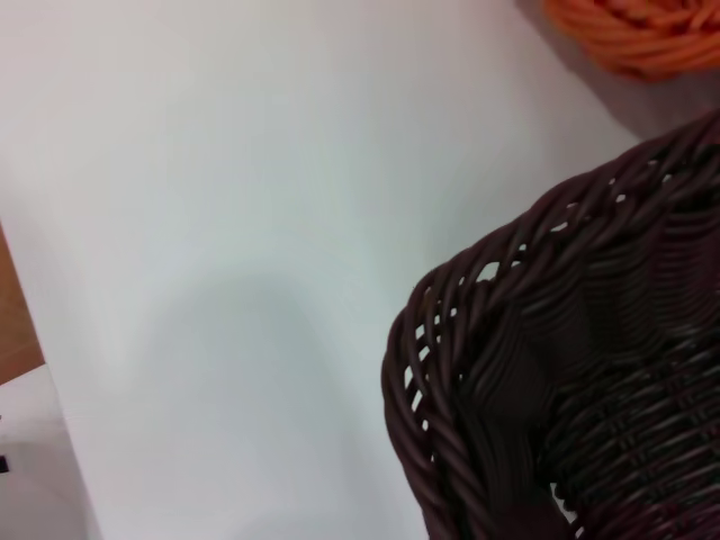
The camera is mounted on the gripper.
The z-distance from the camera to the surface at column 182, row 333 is 274 mm.
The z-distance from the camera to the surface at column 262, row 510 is 257 mm.
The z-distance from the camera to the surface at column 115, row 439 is 271 mm.
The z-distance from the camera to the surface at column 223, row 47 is 291 mm.
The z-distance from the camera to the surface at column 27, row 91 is 303 mm.
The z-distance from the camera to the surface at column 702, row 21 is 170 mm.
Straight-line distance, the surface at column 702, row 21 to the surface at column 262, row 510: 213 mm.
